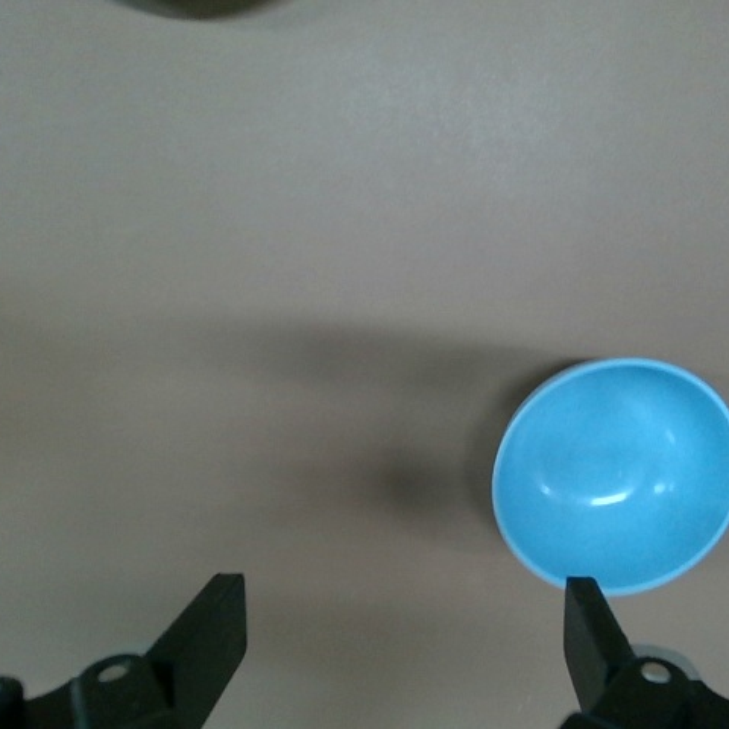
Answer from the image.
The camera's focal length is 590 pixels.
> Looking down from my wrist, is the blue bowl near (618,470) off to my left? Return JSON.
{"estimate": false}
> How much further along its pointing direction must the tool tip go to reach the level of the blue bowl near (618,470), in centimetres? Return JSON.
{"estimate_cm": 19.4}
